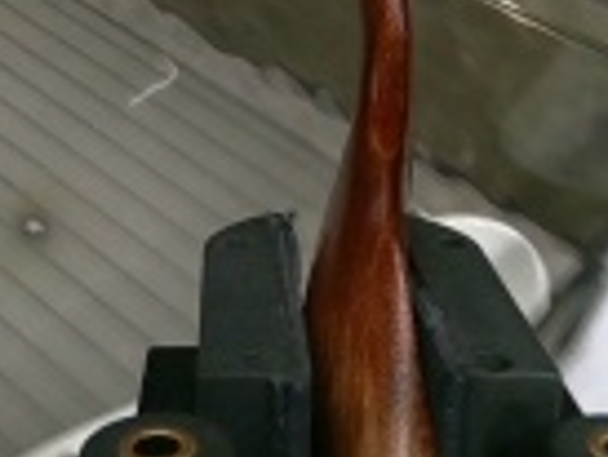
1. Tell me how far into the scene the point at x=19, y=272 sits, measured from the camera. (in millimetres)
Around 244 millimeters.
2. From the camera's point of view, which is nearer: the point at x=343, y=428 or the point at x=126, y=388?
I'd say the point at x=343, y=428.
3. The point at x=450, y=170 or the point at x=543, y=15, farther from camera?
The point at x=450, y=170, I'd say.
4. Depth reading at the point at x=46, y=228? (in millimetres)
Its depth is about 254 millimeters.
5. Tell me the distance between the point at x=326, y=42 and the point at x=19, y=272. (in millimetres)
Around 101 millimeters.
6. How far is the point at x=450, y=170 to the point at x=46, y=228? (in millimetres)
About 110 millimeters apart.
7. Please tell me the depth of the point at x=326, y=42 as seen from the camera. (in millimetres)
259 millimeters or so.
